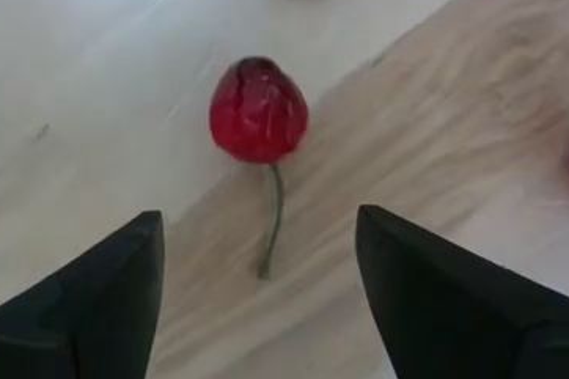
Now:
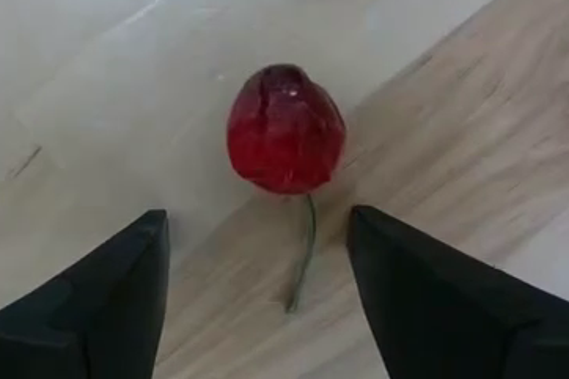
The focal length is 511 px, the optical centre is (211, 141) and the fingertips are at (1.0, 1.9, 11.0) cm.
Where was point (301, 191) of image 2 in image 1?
[269, 159]
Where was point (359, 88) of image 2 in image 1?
[321, 83]
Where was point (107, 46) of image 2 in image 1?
[110, 42]
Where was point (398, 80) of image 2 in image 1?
[355, 76]
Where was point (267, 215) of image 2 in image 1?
[240, 190]
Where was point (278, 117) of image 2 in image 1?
[253, 97]
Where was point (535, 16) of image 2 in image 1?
[466, 28]
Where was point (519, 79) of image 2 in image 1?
[455, 80]
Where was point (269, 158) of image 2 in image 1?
[244, 130]
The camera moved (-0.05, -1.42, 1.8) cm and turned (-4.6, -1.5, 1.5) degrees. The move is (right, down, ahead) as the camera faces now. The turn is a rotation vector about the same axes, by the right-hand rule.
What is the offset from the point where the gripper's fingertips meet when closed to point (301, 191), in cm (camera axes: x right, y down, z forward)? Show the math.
Same point in image 1: (269, 159)
Lens distortion: small
Without the rotation = (269, 159) rotated by (4.6, 1.5, -1.5) degrees = (283, 116)
Disparity in y = 116 - 191 = -75 px
Pixels from centre = 116 - 141 = -25 px
Depth = (focal length * move down - pixels from centre * move ahead) / disparity = (511 * (-1.42) - (-25) * 1.8) / (-75) = (-725.62 - (-45)) / (-75) = -680.62 / (-75) = 9.1 cm
Right of the camera = (x - centre x) * depth / focal length = (301 - 211) * 9.1 / 511 = 1.6 cm
Down from the camera = (y - centre y) * depth / focal length = (191 - 141) * 9.1 / 511 = 0.9 cm
Offset = (right, down, depth) - fingertips = (1.6, 0.9, 9.1) - (1.0, 1.9, 11.0) = (0.6, -1.0, -1.9) cm
Is that point where the fingertips would close? maybe
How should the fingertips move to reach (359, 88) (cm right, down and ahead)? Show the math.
Same point in image 1: (321, 83)
Lens distortion: small
Without the rotation = (321, 83) rotated by (4.6, 1.5, -1.5) degrees = (334, 37)
Disparity in y = 37 - 88 = -51 px
Pixels from centre = 37 - 141 = -104 px
Depth = (focal length * move down - pixels from centre * move ahead) / disparity = (511 * (-1.42) - (-104) * 1.8) / (-51) = (-725.62 - (-187.2)) / (-51) = -538.42 / (-51) = 10.6 cm
Right of the camera = (x - centre x) * depth / focal length = (359 - 211) * 10.6 / 511 = 3.1 cm
Down from the camera = (y - centre y) * depth / focal length = (88 - 141) * 10.6 / 511 = -1.1 cm
Offset = (right, down, depth) - fingertips = (3.1, -1.1, 10.6) - (1.0, 1.9, 11.0) = (2.1, -3.0, -0.4) cm
Is that point where the fingertips would close? no
